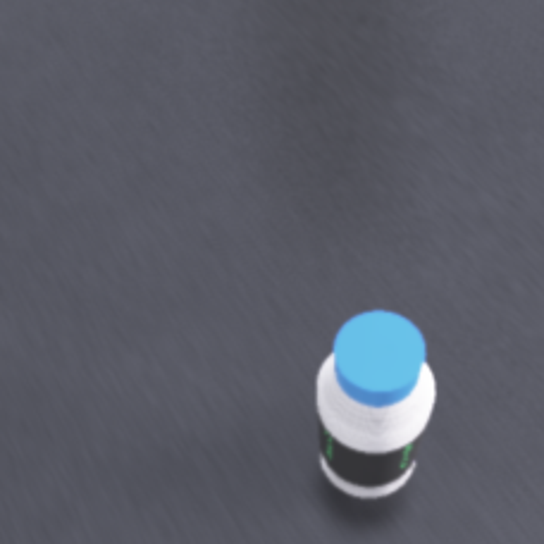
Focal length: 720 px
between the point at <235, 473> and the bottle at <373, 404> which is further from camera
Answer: the point at <235, 473>
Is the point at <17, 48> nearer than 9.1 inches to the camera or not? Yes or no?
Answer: no
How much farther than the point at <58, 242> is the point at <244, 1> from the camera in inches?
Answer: 3.8 inches
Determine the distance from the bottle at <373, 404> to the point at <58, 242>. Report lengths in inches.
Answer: 8.9 inches
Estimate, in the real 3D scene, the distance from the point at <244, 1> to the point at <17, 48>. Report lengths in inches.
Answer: 5.8 inches
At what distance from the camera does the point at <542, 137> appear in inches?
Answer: 16.3 inches
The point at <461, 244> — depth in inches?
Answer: 14.9 inches
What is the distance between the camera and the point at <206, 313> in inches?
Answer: 14.4 inches
